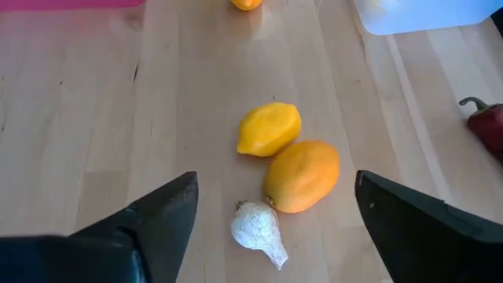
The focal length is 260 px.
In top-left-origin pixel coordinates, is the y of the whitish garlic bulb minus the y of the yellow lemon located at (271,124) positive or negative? Positive.
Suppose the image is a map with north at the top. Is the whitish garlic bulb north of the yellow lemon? No.
